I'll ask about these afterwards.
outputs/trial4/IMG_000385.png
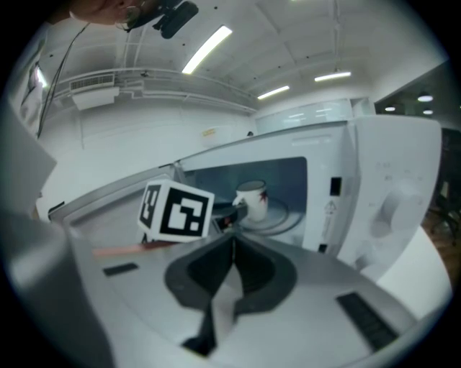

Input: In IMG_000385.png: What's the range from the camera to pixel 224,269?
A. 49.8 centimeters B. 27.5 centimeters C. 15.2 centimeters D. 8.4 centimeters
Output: D.
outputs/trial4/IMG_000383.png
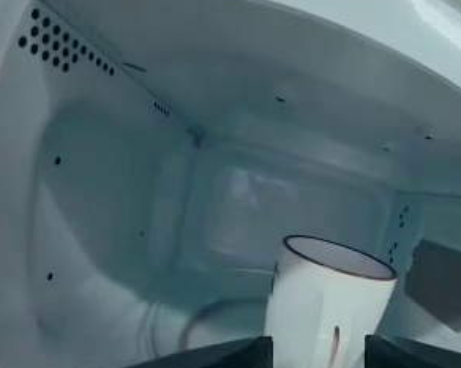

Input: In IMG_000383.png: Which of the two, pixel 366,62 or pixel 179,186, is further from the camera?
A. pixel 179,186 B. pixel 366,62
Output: A.
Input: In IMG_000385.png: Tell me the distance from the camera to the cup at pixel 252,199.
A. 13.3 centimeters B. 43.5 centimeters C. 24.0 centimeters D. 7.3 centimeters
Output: C.
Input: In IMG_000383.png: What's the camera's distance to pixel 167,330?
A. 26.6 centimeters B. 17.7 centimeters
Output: B.
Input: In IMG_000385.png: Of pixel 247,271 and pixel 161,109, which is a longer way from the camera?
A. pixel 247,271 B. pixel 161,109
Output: B.
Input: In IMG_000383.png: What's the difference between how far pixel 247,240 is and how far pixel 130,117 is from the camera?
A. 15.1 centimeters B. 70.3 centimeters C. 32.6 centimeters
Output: A.
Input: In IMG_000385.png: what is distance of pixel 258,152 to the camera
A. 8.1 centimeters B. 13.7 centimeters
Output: B.
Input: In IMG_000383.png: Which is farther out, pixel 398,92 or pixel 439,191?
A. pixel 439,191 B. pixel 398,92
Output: A.
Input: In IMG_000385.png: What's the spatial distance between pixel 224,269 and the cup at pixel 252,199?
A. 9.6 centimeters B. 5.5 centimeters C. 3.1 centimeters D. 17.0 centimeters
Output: D.
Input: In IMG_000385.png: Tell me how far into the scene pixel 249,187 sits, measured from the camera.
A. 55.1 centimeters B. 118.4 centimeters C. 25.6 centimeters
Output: C.
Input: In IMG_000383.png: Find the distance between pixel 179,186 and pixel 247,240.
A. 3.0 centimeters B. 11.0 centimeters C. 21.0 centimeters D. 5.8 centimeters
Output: B.
